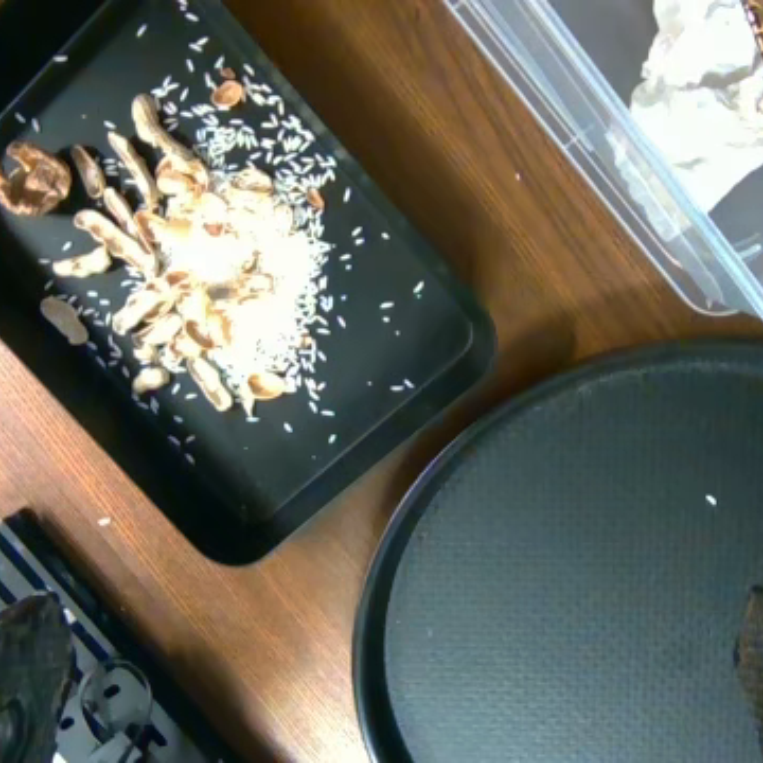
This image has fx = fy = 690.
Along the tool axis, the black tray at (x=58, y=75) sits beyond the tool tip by 31 centimeters.
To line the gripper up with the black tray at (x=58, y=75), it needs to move 18 centimeters left.
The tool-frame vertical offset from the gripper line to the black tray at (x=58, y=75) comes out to 6 centimeters up.
